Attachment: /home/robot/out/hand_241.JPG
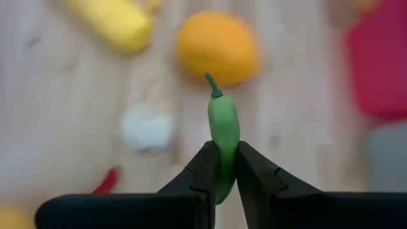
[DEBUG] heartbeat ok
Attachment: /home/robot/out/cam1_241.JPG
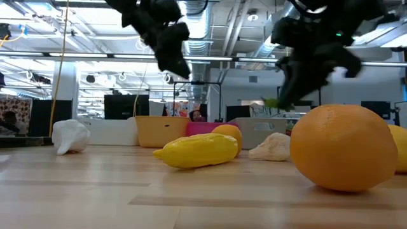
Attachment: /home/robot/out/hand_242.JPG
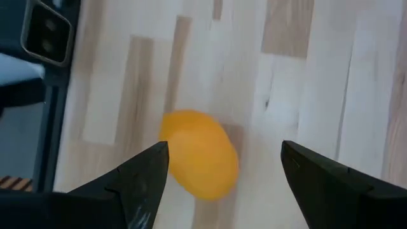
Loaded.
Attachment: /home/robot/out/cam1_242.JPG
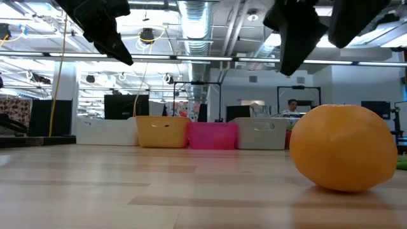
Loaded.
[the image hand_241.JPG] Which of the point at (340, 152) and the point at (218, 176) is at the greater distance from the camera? the point at (340, 152)
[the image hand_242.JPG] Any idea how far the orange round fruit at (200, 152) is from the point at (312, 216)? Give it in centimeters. 9.0 cm
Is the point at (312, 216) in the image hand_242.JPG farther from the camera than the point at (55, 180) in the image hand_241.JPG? no
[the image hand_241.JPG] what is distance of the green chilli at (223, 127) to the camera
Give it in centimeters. 9.9 cm
